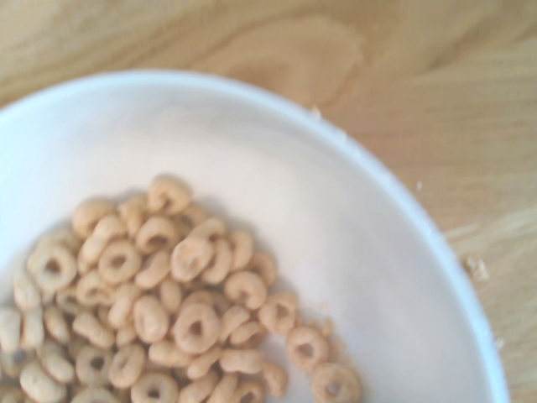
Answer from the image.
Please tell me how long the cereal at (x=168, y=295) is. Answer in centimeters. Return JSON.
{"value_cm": 1.0}
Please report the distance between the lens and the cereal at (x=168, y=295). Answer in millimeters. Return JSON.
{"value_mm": 167}
